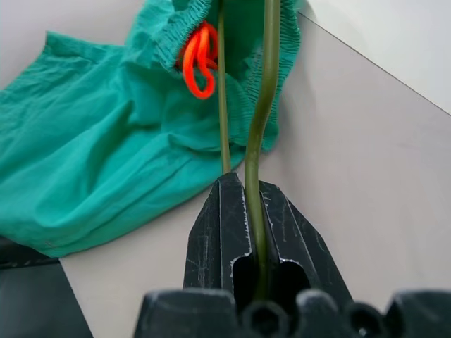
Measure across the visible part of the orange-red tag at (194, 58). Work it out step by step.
Actual span: about 2.2 cm
Opposite edges: (181, 58), (216, 59)
Span in the image = sqrt((216 - 181)^2 + (59 - 58)^2) = 35 px
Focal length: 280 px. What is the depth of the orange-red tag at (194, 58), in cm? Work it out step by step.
Depth = focal length * actual span / span in the image = 280 * 2.2 / 35 = 17.6 cm
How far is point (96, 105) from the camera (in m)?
0.28
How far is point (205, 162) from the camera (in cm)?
22.3
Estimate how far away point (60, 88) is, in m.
0.30
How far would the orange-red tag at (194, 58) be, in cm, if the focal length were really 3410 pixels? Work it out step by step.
Depth = focal length * actual span / span in the image = 3410 * 2.2 / 35 = 214.3 cm
